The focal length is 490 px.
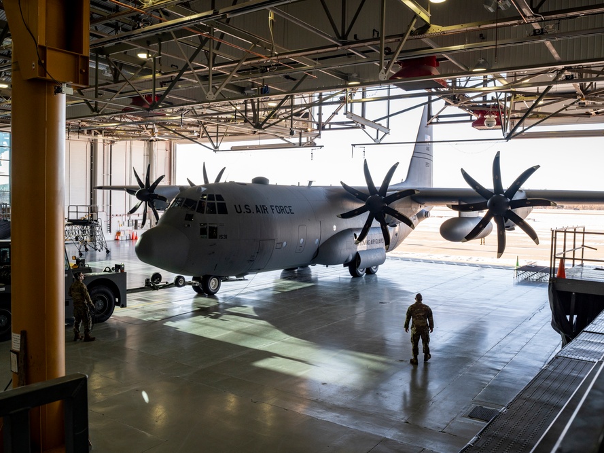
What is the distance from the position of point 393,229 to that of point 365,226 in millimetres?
5081

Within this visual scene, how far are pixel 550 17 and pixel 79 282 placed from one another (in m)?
11.4

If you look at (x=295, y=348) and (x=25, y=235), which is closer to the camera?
(x=25, y=235)

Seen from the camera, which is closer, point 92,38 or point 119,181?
point 92,38

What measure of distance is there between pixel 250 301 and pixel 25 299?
36.4 feet

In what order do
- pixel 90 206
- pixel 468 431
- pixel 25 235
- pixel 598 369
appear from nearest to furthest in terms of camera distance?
pixel 598 369
pixel 25 235
pixel 468 431
pixel 90 206

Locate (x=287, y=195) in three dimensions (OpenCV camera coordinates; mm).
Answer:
(-590, -1198, 19242)

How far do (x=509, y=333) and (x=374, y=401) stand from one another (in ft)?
20.8

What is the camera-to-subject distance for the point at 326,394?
8886 millimetres

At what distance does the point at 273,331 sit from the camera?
13252mm

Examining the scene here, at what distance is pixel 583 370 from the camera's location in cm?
534

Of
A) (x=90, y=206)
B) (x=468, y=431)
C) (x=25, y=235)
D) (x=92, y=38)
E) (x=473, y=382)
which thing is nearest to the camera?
(x=25, y=235)

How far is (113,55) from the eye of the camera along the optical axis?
52.8 ft

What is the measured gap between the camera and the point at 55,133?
6396mm

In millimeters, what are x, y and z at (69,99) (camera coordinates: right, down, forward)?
(-8993, -4915, 18810)

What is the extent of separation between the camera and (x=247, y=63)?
13.9 metres

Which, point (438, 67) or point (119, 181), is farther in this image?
point (119, 181)

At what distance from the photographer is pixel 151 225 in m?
41.0

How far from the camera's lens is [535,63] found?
11.9 metres

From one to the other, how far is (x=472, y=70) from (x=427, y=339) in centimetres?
636

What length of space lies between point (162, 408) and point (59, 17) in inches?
238

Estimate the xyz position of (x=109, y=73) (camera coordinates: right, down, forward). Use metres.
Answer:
(-7.33, -5.85, 18.56)

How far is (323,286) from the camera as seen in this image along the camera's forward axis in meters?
20.4
